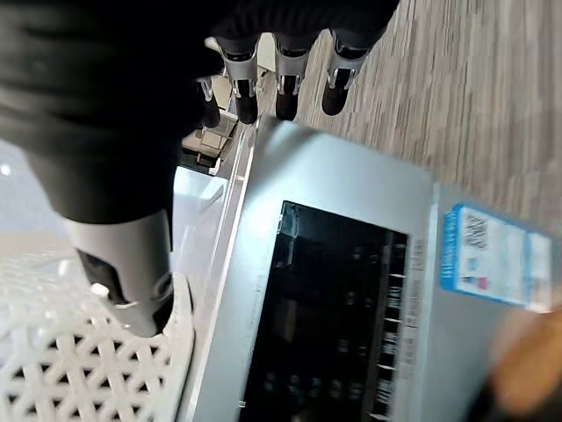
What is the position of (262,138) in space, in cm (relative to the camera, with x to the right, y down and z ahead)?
(-0.3, -5.5, 17.8)

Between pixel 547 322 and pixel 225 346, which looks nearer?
pixel 225 346

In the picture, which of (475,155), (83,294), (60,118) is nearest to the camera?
(60,118)

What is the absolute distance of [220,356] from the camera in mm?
163

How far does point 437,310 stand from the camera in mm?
207

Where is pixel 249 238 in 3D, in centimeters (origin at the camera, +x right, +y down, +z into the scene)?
(-1.2, 1.0, 17.9)

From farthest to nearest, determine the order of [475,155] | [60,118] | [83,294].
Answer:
[475,155] > [83,294] > [60,118]

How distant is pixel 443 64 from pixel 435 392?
121.5cm

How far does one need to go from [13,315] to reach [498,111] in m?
1.095

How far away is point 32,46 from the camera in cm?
4.6

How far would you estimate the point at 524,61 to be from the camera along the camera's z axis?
754 millimetres

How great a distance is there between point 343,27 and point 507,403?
28.4 centimetres

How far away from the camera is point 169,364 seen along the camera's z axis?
6.95 inches

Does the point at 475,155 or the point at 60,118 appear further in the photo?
the point at 475,155

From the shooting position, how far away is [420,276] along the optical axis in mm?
208

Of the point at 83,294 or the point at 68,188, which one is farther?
the point at 83,294

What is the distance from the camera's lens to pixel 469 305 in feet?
0.702

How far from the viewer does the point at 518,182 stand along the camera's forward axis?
0.695 metres

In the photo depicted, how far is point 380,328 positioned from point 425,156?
98.4 centimetres

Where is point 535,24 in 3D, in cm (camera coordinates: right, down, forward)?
(75.0, -55.8, 74.6)

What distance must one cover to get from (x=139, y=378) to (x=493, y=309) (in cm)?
26.5

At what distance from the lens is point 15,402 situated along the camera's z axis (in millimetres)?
148

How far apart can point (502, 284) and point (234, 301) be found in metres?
0.220
